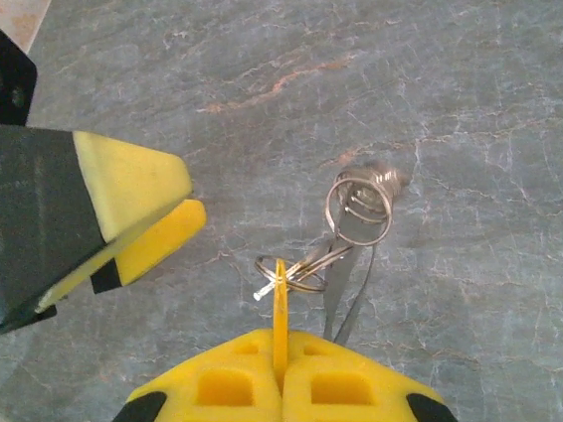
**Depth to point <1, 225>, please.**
111mm

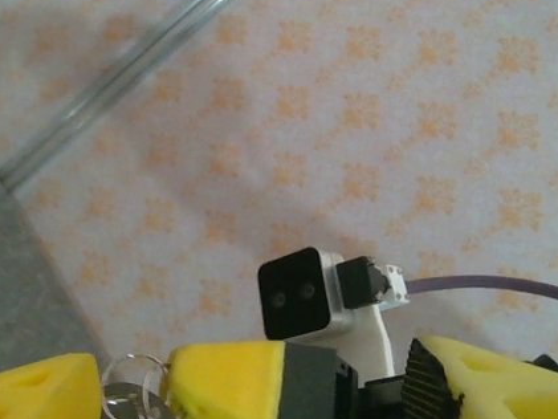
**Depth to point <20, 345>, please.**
569mm

